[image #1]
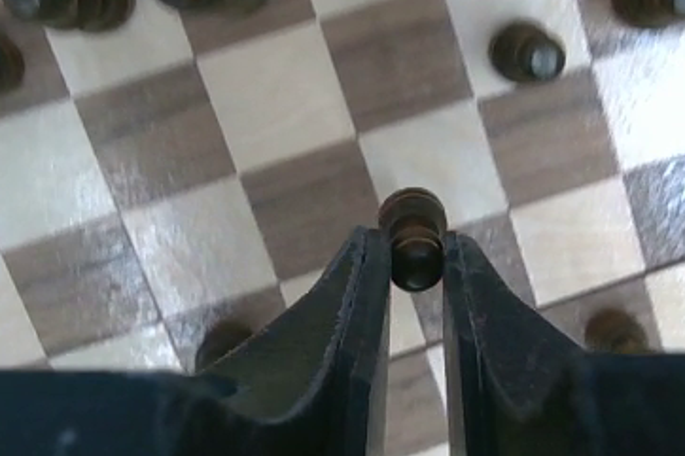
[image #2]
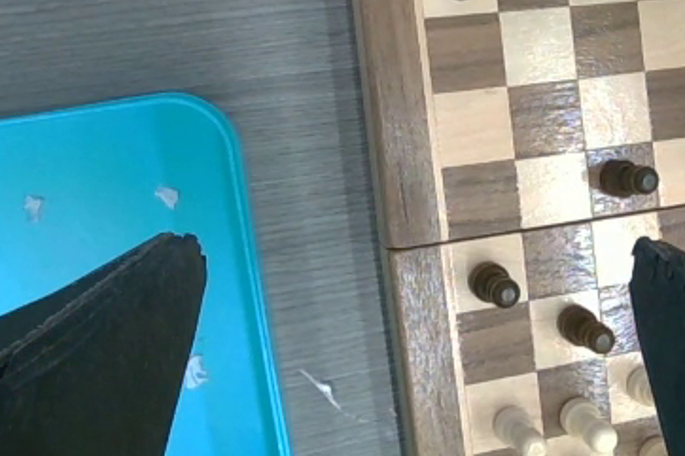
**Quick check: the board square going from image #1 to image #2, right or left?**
Right

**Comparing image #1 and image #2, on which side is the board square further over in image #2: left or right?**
Right

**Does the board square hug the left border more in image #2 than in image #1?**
No

